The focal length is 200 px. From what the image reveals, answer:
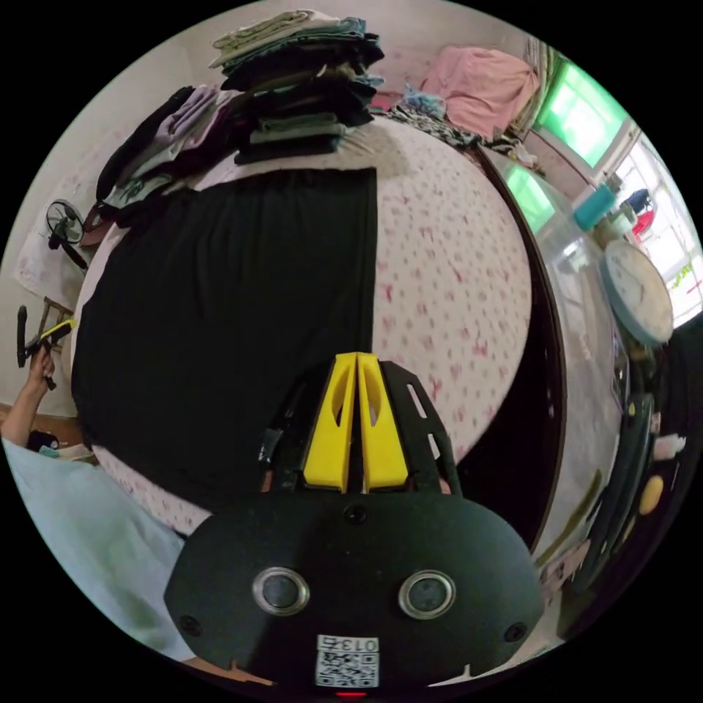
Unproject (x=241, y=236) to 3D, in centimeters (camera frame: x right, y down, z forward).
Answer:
(-16.9, -18.1, 25.5)

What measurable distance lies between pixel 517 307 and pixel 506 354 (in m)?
0.082

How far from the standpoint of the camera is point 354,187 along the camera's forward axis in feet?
0.923

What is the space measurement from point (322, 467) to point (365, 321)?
18.2cm

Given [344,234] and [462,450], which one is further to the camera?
[344,234]

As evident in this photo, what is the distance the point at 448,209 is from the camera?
0.913ft

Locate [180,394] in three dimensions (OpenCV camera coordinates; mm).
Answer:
(-215, 48, 201)

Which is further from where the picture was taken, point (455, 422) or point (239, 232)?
point (239, 232)

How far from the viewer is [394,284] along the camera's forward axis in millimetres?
240

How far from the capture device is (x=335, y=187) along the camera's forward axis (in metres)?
0.281

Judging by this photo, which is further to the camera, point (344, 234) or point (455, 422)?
point (344, 234)

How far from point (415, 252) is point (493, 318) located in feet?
0.460

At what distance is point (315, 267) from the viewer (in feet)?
0.792

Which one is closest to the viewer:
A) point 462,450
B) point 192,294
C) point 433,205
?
point 462,450

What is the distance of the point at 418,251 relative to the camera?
0.253 m

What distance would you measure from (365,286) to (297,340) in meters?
0.101

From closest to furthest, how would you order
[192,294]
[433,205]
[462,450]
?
1. [462,450]
2. [192,294]
3. [433,205]

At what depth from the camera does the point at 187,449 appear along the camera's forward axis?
185mm

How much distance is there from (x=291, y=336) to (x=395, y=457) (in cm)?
18.5

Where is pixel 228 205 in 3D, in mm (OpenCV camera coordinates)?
(-229, -278, 275)

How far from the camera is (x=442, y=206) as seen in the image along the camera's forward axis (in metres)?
0.279

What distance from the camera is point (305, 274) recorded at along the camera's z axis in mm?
238

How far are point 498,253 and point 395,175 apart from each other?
0.242 metres
